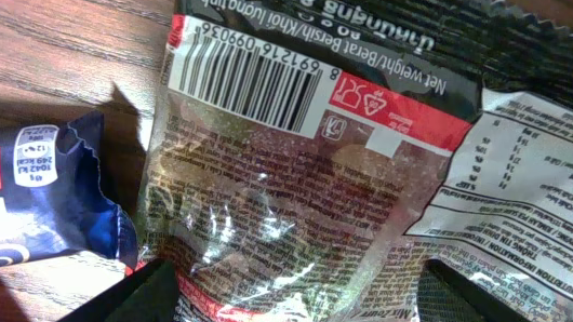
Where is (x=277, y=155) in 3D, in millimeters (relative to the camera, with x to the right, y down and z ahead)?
(-2, -1, 74)

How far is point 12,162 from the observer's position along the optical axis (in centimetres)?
7.1

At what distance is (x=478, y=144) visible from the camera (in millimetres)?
85

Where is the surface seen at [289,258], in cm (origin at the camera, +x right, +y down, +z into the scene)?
(0.1, 2.3, 8.3)

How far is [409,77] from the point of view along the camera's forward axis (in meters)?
0.077

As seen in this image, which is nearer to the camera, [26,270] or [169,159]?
[169,159]

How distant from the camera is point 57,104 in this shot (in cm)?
8.3

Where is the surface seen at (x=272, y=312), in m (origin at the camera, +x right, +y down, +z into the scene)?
(-0.003, 0.039, 0.091)

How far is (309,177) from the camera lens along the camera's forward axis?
0.077m

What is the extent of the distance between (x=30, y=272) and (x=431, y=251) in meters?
0.111

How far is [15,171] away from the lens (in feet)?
0.232

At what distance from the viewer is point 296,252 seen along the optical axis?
3.25 inches

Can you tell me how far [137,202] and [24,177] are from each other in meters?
0.023

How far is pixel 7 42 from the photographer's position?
7.7 centimetres

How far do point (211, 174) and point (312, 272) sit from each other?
0.034 metres

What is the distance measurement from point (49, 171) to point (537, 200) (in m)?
0.118

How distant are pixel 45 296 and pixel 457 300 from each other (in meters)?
0.112

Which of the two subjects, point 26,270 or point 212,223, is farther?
point 26,270

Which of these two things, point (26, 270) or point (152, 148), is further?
point (26, 270)

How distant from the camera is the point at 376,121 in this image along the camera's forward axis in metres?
0.073

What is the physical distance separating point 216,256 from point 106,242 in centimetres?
2.5
